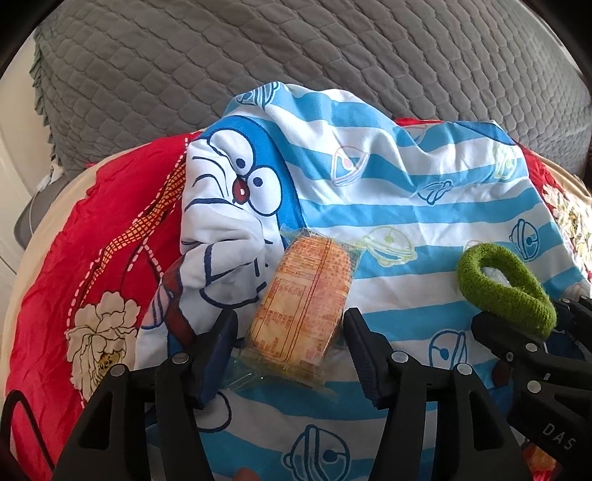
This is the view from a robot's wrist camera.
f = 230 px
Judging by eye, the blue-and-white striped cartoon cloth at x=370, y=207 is 17.3 cm from the camera.
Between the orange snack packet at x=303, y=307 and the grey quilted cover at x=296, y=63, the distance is 38.2 cm.
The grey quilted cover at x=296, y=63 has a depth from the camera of 28.1 cm.
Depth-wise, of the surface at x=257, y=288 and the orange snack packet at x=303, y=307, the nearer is the orange snack packet at x=303, y=307.
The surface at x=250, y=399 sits 9.5 cm from the camera.
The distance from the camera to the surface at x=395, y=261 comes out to 14.5 cm.
